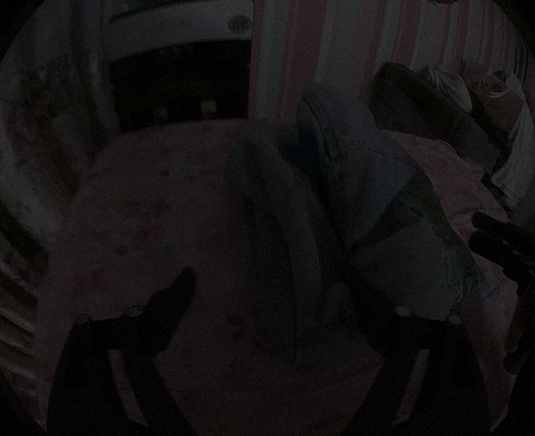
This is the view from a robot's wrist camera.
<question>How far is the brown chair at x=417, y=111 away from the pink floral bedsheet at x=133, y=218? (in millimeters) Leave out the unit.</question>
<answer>921</answer>
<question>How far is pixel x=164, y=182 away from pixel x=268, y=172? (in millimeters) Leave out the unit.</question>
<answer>168</answer>
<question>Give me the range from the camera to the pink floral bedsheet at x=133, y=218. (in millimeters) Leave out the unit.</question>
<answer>201</answer>
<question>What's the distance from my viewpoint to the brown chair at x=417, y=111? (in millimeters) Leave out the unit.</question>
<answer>569</answer>
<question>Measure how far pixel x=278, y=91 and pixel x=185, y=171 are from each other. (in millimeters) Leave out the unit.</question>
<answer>680</answer>
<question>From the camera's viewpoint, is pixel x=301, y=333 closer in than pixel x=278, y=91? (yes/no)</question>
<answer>yes</answer>
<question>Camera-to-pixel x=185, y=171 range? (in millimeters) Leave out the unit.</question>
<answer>260</answer>
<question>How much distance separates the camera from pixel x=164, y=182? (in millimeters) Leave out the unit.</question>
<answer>243</answer>
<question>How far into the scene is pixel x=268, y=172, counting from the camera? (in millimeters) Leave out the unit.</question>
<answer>145</answer>
